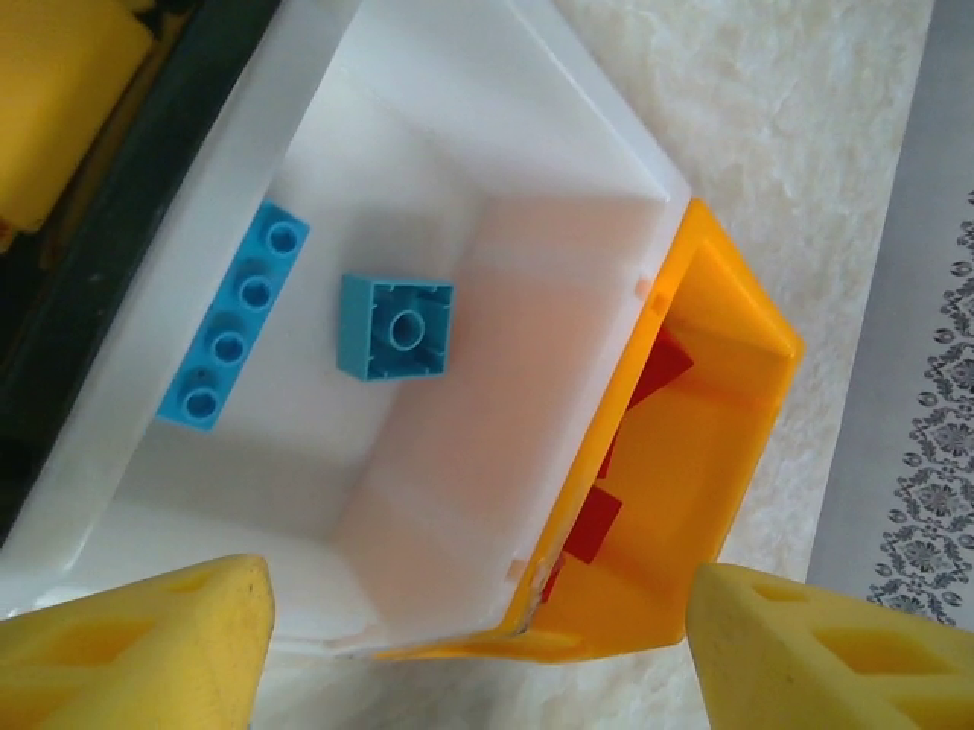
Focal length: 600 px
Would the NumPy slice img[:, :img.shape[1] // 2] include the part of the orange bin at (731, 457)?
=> no
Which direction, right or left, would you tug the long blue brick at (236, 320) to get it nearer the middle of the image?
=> right
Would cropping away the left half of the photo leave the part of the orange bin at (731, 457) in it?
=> yes
